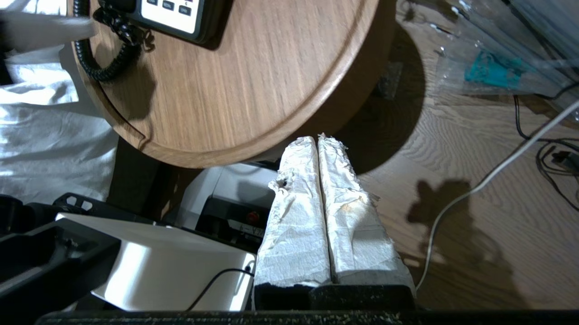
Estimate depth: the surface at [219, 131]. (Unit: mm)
Roughly 313 mm.
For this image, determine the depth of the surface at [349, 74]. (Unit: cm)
Its depth is about 25.8 cm.
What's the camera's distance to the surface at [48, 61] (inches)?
The camera is 20.4 in from the surface at [48, 61].
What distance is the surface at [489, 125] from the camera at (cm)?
Maybe 70.9 cm.
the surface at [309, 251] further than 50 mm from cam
Yes
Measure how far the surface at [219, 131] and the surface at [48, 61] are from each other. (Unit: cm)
Straight line: 43.5 cm.
